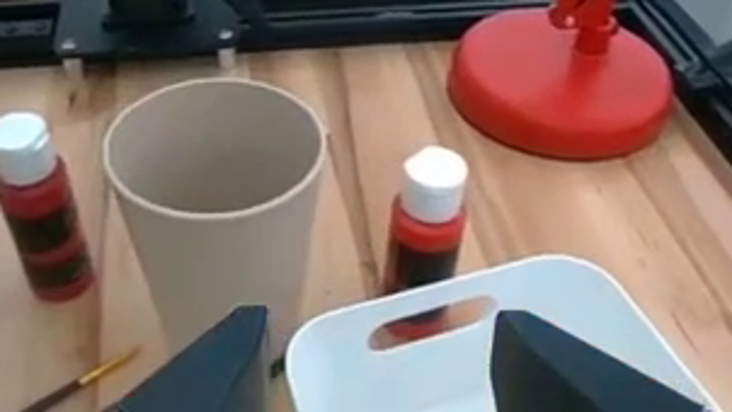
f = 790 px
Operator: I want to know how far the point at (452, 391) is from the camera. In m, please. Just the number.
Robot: 0.364
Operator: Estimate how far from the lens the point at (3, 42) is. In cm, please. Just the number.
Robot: 53.1
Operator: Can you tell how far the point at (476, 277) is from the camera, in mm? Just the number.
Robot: 324
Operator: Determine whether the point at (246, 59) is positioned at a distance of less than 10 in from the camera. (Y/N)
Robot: N
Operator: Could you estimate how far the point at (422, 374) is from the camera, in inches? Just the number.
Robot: 13.6
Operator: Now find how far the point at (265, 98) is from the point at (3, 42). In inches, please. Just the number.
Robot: 11.6
